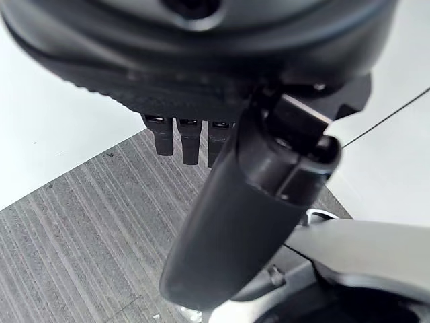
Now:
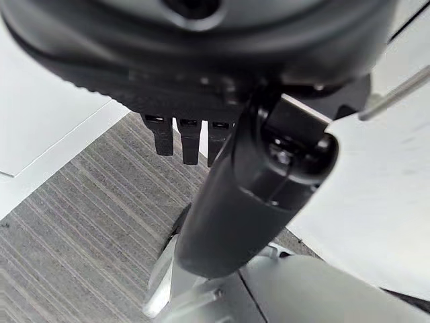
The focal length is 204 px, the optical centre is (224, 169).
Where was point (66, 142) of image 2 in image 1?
hidden
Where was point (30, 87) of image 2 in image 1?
hidden
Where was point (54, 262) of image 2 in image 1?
[132, 198]
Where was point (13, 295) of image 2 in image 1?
[91, 219]
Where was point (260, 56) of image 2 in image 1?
on the gripper
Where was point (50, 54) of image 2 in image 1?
on the gripper
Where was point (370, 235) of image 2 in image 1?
out of view
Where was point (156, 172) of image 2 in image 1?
hidden
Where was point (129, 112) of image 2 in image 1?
hidden
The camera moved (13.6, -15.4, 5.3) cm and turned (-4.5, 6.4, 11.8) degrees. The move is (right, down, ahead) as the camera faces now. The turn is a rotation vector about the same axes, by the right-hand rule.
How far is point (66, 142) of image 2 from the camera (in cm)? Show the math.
In image 1: hidden, so can't triangulate
Estimated depth ~ 58.2 cm
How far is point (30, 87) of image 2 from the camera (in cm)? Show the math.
In image 1: hidden, so can't triangulate
Estimated depth ~ 40.0 cm
